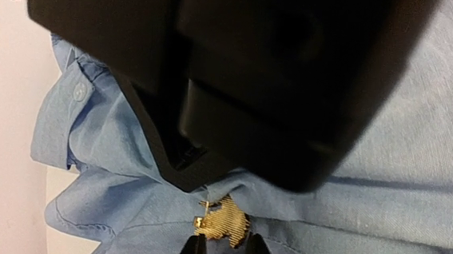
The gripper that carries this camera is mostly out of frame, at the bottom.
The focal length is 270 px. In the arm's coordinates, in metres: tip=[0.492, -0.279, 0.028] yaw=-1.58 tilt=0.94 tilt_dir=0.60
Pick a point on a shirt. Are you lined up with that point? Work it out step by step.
Shirt: pixel (393, 231)
Going straight down, the gripper lands at: (231, 246)
Error right in the image: about 0.059 m
Error up in the image: about 0.008 m
Image right, in the arm's axes = (cos(yaw), sin(yaw)) = (cos(-1.58), sin(-1.58)) = (-0.009, -1.000)
Image up, in the arm's axes = (-sin(yaw), cos(yaw)) = (1.000, -0.009)
Move = error right * image right + error up * image up = 0.059 * (-0.009, -1.000) + 0.008 * (1.000, -0.009) = (0.007, -0.059) m
Target = tip + move = (0.492, -0.279) + (0.007, -0.059) = (0.499, -0.338) m
Distance to move = sqrt(0.007^2 + (-0.059)^2) = 0.059 m
Lined up (within 0.02 m)? 0.059 >= 0.02, so no
